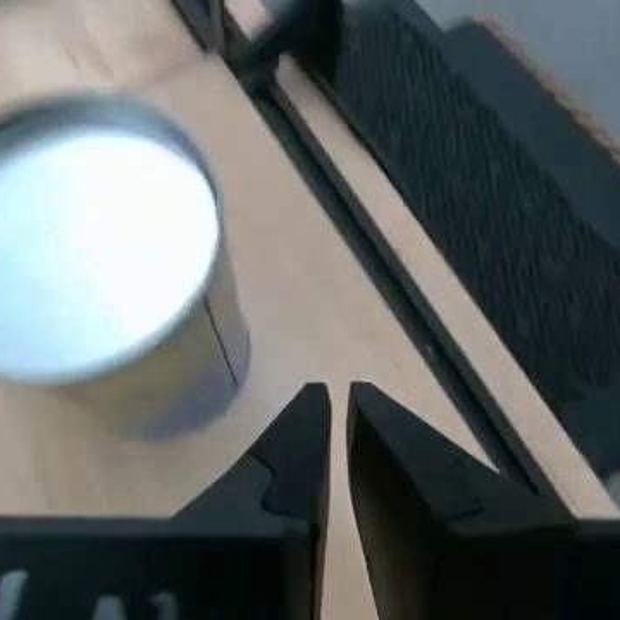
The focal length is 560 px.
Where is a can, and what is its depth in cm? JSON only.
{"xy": [69, 286], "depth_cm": 12.1}
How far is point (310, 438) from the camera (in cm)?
7.9
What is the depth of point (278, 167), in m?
0.224
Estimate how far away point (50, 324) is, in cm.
11.7
